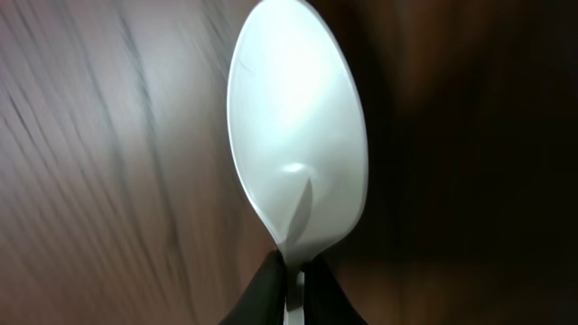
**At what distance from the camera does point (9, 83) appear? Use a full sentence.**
The depth of point (9, 83) is 8.2 centimetres.

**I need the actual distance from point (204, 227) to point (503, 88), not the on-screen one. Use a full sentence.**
Measured point to point, point (204, 227) and point (503, 88) are 9.9 centimetres apart.

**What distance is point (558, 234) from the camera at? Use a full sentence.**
Point (558, 234) appears at a camera distance of 9.4 centimetres.

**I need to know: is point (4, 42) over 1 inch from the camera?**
Yes.

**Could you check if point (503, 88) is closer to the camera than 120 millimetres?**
Yes.

